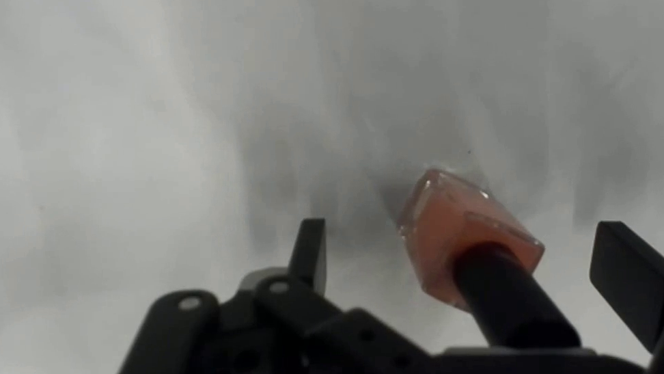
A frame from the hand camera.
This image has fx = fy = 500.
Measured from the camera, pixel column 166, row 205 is 17.4 cm away.
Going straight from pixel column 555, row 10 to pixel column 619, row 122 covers 4.6 cm.
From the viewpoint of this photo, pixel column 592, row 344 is 19.7 cm away.
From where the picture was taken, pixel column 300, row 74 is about 16.1 cm away.
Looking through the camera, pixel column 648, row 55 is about 16.2 cm away.
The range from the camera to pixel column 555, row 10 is 15.7 cm.
